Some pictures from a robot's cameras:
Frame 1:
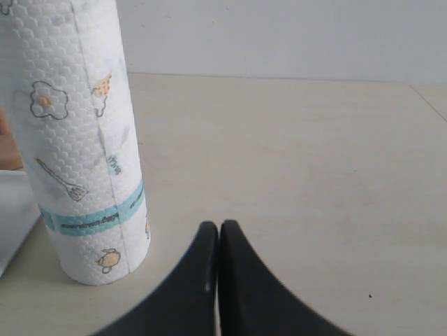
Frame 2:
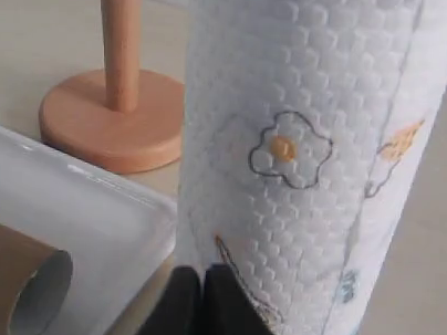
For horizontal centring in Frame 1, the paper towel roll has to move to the right.
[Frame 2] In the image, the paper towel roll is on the right.
